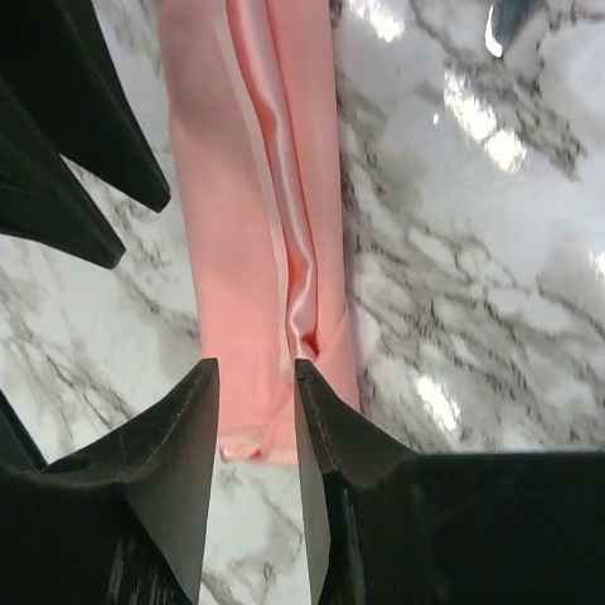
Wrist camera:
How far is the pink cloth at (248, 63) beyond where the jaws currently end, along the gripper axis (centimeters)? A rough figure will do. Around 14 centimeters to go.
